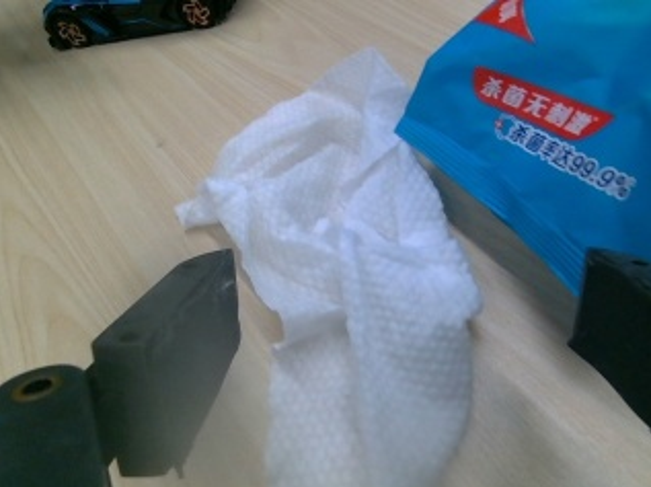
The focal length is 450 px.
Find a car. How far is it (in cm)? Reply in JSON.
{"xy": [85, 23], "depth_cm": 29.5}
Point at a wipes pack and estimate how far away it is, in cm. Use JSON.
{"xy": [604, 111], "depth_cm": 12.3}
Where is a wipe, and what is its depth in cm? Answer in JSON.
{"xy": [317, 192], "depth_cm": 18.4}
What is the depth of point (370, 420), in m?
0.13
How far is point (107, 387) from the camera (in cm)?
6.3
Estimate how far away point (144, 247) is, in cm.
19.6
